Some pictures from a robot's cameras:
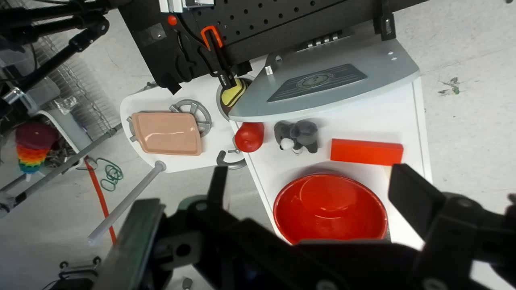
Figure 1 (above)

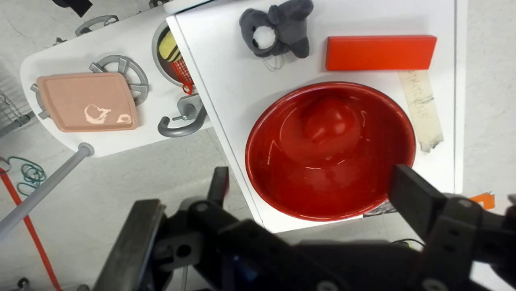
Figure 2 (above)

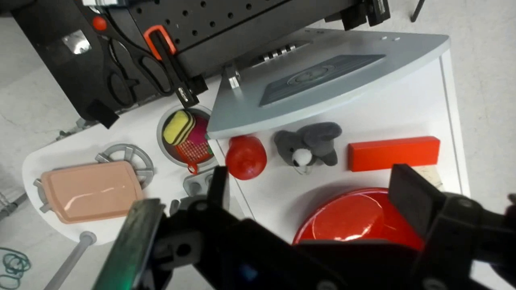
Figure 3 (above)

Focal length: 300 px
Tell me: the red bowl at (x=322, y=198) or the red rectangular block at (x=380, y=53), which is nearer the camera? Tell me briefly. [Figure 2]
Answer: The red rectangular block, I think.
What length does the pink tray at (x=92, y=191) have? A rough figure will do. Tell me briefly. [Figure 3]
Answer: Maybe 232 millimeters.
